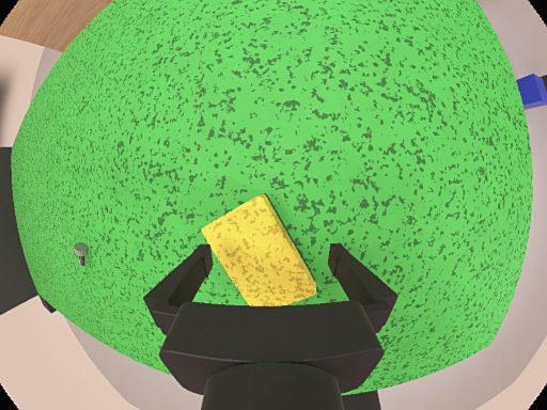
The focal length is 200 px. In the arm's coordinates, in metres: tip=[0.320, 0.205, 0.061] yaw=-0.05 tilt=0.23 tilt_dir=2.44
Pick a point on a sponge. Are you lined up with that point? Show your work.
Sponge: at (261, 254)
Spot straight below the gripper: (273, 249)
Error right in the picture ≈ -0.011 m
Error up in the picture ≈ -0.006 m
Picture right, in the arm's axes = (cos(yaw), sin(yaw)) = (cos(-0.05), sin(-0.05)) = (0.999, -0.050)
Picture up, in the arm's axes = (-sin(yaw), cos(yaw)) = (0.050, 0.999)
Move = error right * picture right + error up * picture up = -0.011 * (0.999, -0.050) + (-0.006) * (0.050, 0.999) = (-0.011, -0.005) m
Goal = tip + move = (0.320, 0.205) + (-0.011, -0.005) = (0.309, 0.200) m
Distance to move = sqrt((-0.011)^2 + (-0.005)^2) = 0.012 m
Lined up (within 0.02 m)? 0.012 < 0.02, so yes
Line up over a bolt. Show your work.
Bolt: at (80, 251)
Spot straight below the gripper: (273, 249)
Error right in the picture ≈ -0.330 m
Error up in the picture ≈ -0.051 m
Picture right, in the arm's axes = (cos(yaw), sin(yaw)) = (cos(-0.05), sin(-0.05)) = (0.999, -0.050)
Picture up, in the arm's axes = (-sin(yaw), cos(yaw)) = (0.050, 0.999)
Move = error right * picture right + error up * picture up = -0.330 * (0.999, -0.050) + (-0.051) * (0.050, 0.999) = (-0.332, -0.034) m
Goal = tip + move = (0.320, 0.205) + (-0.332, -0.034) = (-0.012, 0.171) m
Distance to move = sqrt((-0.332)^2 + (-0.034)^2) = 0.334 m
Lined up already (within 0.02 m)? 0.334 >= 0.02, so no
